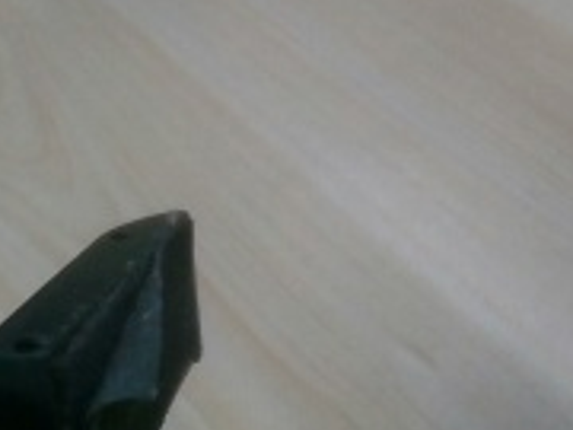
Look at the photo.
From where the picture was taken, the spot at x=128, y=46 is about 22 centimetres away.
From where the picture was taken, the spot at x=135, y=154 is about 20 centimetres away.
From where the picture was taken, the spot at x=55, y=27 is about 24 centimetres away.
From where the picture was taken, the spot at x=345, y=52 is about 20 centimetres away.
